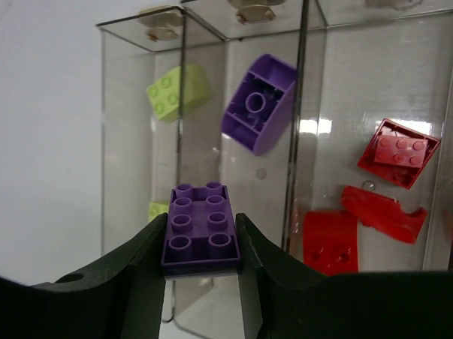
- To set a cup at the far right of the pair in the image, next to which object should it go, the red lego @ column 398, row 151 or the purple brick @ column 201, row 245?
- the red lego
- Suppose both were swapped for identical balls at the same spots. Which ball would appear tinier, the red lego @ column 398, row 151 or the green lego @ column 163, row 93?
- the green lego
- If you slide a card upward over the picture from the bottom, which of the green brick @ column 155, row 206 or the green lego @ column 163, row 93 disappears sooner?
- the green brick
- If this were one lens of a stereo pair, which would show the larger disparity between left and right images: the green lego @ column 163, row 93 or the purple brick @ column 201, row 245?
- the purple brick
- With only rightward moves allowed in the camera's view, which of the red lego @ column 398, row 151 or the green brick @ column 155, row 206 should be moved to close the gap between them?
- the green brick
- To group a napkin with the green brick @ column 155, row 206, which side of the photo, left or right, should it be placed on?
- left
